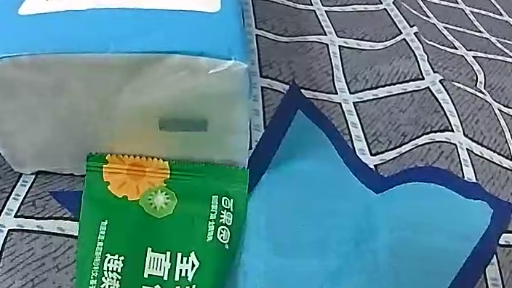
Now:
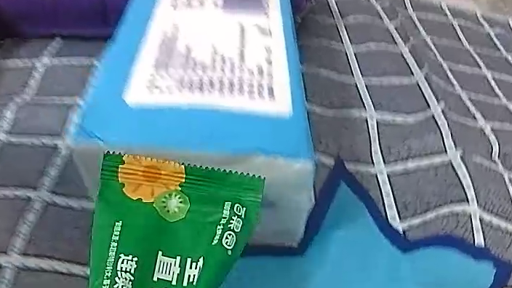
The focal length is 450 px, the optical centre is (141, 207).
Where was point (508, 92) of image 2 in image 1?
[489, 26]
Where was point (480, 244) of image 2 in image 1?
[470, 178]
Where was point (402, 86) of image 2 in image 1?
[368, 13]
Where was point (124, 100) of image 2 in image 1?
[18, 12]
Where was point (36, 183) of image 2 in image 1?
out of view
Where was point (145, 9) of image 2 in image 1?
out of view
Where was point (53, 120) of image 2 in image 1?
out of view
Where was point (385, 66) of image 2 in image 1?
out of view
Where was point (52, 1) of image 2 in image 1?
out of view
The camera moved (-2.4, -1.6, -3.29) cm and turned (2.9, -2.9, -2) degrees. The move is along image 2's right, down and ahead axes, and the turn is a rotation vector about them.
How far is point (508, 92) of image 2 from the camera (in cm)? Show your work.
In image 1: (489, 26)
Lens distortion: too large to triangulate
Depth by eye ~ 24.0 cm
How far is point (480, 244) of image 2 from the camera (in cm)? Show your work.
In image 1: (470, 178)
Lens distortion: too large to triangulate
Depth by eye ~ 16.0 cm
